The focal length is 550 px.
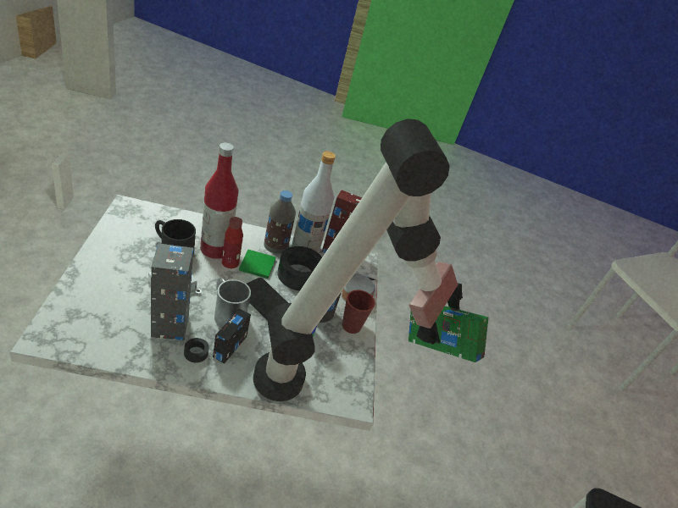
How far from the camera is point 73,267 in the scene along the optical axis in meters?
1.24

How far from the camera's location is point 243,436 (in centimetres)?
197.0

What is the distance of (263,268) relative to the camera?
4.448 feet

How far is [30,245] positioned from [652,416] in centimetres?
289.7

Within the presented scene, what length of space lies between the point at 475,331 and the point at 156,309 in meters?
0.63

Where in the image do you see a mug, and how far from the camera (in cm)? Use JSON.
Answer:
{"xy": [232, 295], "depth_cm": 122.7}

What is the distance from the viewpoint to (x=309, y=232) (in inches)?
53.81

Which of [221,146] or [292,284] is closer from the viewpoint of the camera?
[221,146]

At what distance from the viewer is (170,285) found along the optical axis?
1.04 m

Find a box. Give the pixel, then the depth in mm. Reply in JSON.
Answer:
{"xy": [170, 291], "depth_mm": 1056}

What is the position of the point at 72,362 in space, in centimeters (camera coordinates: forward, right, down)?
(105.8, -51.5, 21.1)

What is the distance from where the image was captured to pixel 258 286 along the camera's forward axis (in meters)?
1.31

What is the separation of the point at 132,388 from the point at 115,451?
0.25m

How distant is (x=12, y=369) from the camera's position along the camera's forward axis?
6.426 feet

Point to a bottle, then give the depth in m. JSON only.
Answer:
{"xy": [232, 243], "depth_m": 1.290}

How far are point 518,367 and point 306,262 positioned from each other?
5.050 feet

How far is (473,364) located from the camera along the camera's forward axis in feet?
8.14

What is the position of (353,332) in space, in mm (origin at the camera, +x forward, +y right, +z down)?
(1273, 35, 182)

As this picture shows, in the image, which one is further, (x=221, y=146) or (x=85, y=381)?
(x=85, y=381)

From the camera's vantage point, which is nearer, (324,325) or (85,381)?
(324,325)
